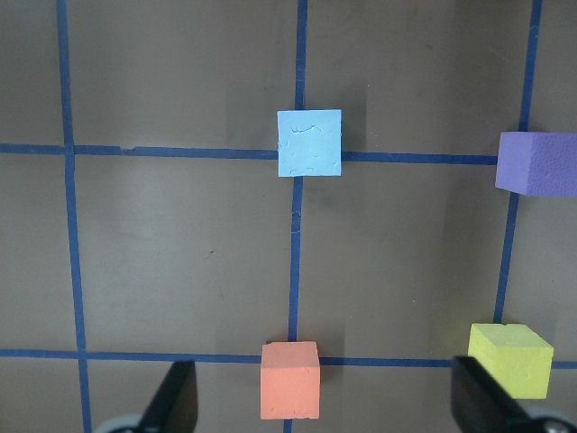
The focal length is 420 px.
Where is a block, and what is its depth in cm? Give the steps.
Position in the image: (289, 364)
Opposite edges: (261, 380), (319, 380)
Span in the image = 319 − 261 = 58 px
True span ≈ 6.1 cm
Distance from the camera = focal length × true span / span in the image = 420 × 6.1 / 58 = 44.2 cm
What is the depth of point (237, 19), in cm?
42.4
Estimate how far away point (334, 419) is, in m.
0.510
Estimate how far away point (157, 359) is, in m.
0.494
